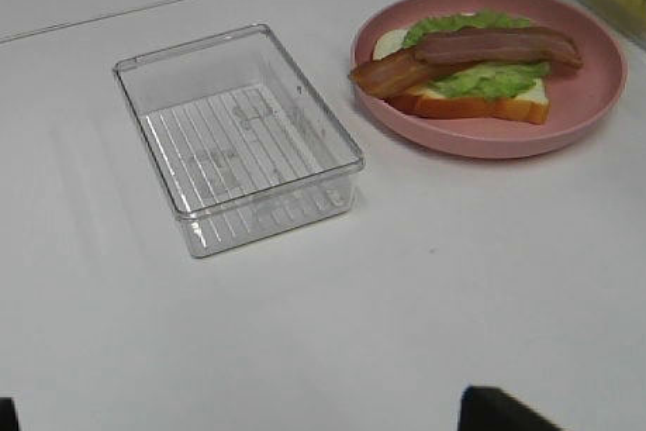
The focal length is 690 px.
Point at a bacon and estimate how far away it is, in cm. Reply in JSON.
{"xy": [535, 42], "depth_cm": 54.3}
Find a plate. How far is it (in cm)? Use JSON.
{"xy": [581, 95], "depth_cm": 54.8}
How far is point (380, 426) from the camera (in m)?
0.384
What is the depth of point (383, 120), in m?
0.540
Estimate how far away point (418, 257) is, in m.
0.463
